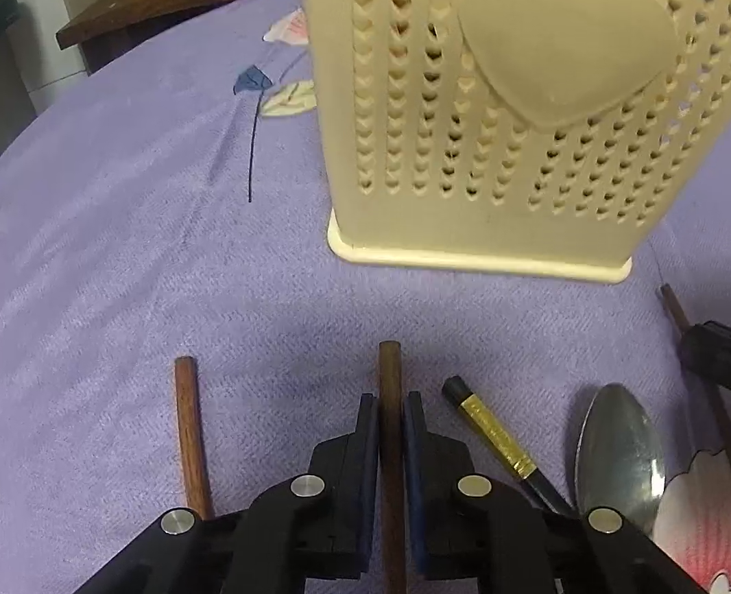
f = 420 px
### How much distance lies between the purple desk seen at (116, 250) and the cream utensil holder seen at (527, 79), point to point? Round it.
~18 centimeters

### How much distance lies between the spot at pixel (487, 175) and the spoon seen at (620, 449), point to point? Round it.
~10 centimeters

### How much distance lies between the spot at pixel (453, 305) and the brown chopstick seen at (390, 381), point to point? Round it.
~4 centimeters

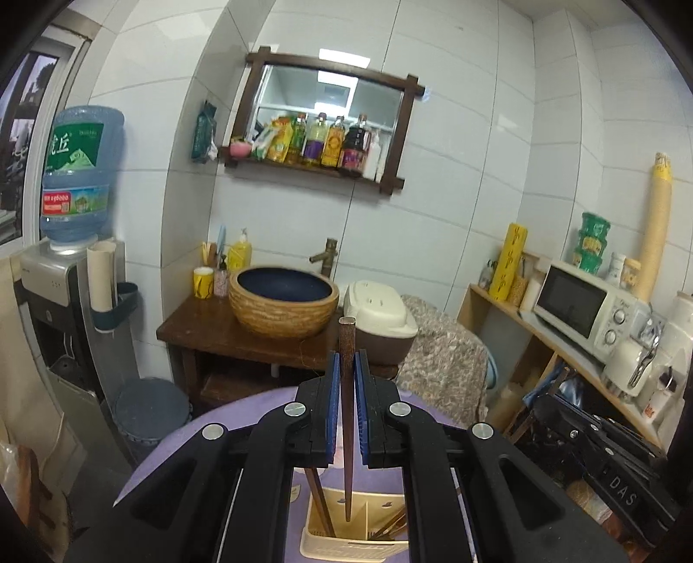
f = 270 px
### How much distance lies between the woven washbasin seen at (283, 303) and the spot at pixel (176, 228), point to point? Round it.
~46 centimeters

### How much distance lies between the spot at pixel (385, 278) and the spot at pixel (298, 185), point to point? Round it.
~57 centimeters

### How much distance lies between the spot at pixel (487, 284) and the spot at pixel (532, 400), point to point? Round it.
~65 centimeters

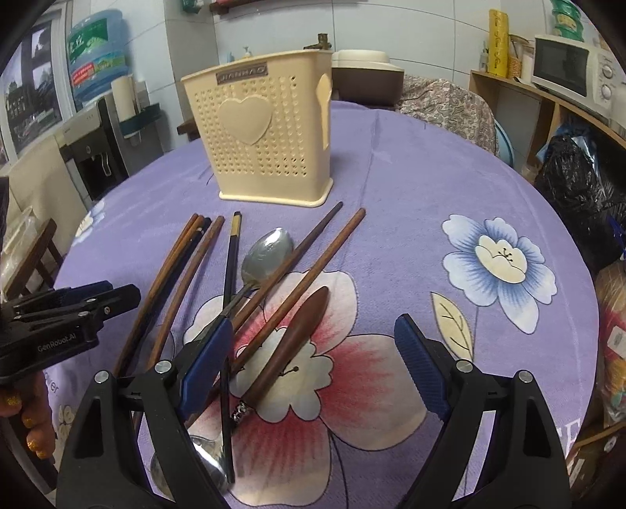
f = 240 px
### How much distance lies between the spot at pixel (313, 358) and the spoon seen at (268, 250), point to point? Round it.
~9 centimeters

### How much distance lies between the spot at pixel (455, 345) and the wood-handled utensil seen at (301, 325), point to point? Round it.
~11 centimeters

### How much distance lies between the spot at pixel (431, 99) and the holder seen at (270, 132), point to point? Round it.
~68 centimeters

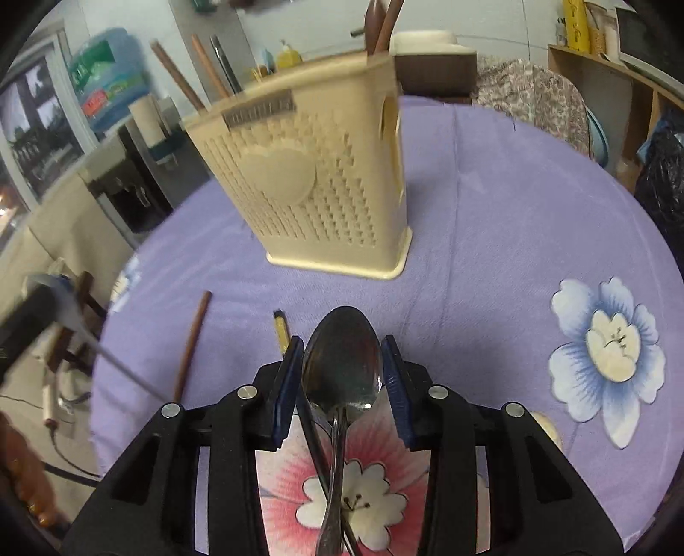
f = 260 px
### How much distance lies between the steel spoon seen at (342, 363) and the spot at pixel (323, 465), point to point? Round it.
~7 centimeters

### How much distance lies between the spot at pixel (445, 377) and the spot at pixel (411, 248), point to point? Round it.
~11 centimeters

### How much distance lies between the spot at pixel (175, 355) and the spot at pixel (450, 410), point to point? Round it.
~24 centimeters

